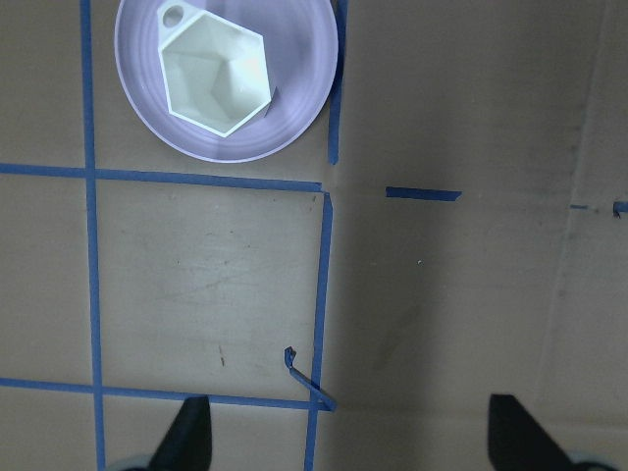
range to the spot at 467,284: 46.9 cm
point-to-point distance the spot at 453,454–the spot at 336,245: 27.4 cm
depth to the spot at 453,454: 50.8 cm
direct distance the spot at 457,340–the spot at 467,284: 6.2 cm
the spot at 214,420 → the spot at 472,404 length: 28.5 cm
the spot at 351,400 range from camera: 49.7 cm
